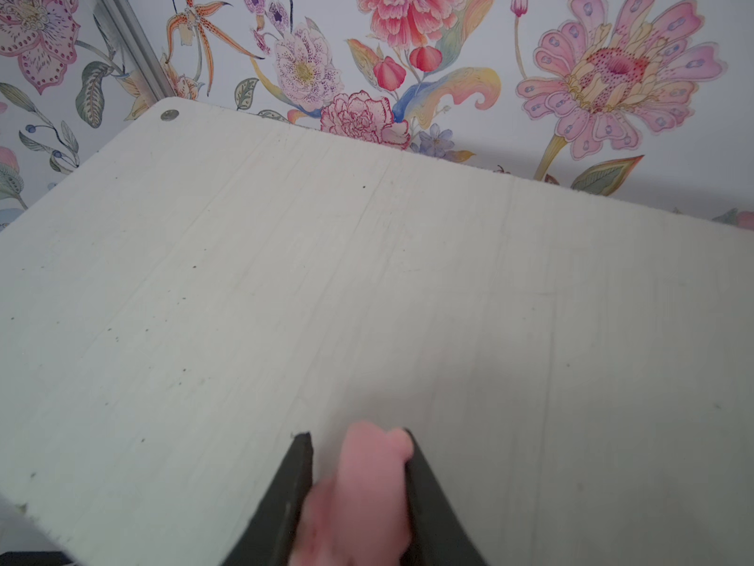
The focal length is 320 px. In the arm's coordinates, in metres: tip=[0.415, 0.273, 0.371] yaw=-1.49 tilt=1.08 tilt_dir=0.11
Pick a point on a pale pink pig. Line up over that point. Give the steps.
Pale pink pig: pixel (364, 480)
Spot straight below the gripper: (348, 452)
Error right in the image ≈ 0.005 m
Error up in the image ≈ -0.007 m
Image right, in the arm's axes = (cos(yaw), sin(yaw)) = (cos(-1.49), sin(-1.49)) = (0.081, -0.997)
Image up, in the arm's axes = (-sin(yaw), cos(yaw)) = (0.997, 0.081)
Move = error right × image right + error up × image up = 0.005 × (0.081, -0.997) + (-0.007) × (0.997, 0.081) = (-0.007, -0.006) m
Goal = tip + move = (0.415, 0.273) + (-0.007, -0.006) = (0.408, 0.267) m
Length of the move = √((-0.007)² + (-0.006)²) = 0.009 m
Already lined up (within 0.02 m)? 0.009 < 0.02, so yes
